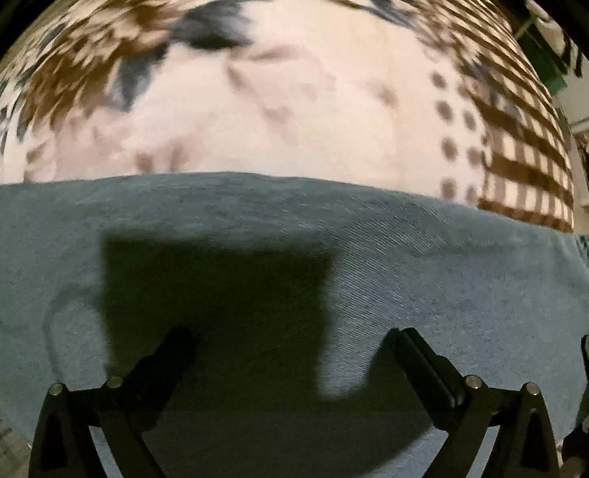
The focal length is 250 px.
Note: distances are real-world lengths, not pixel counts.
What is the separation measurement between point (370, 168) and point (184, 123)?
109 millimetres

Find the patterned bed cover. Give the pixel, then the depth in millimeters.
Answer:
(292,105), 125 millimeters

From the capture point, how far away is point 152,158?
0.117 m

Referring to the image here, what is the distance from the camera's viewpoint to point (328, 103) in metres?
0.127

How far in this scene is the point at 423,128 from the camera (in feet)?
0.451

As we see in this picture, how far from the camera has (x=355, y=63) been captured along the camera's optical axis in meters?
0.130

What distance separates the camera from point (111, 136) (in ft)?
0.370

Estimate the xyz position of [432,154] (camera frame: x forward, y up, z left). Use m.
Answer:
(0.138, 0.058, -0.092)

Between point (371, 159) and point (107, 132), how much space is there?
16.6 centimetres

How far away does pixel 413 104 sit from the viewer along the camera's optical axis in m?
0.137

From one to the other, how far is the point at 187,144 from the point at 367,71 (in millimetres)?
124

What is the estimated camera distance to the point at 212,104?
120 millimetres

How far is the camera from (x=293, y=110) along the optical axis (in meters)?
0.125

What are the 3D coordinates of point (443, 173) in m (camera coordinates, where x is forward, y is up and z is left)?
(0.139, 0.046, -0.100)

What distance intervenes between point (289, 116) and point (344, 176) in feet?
0.149
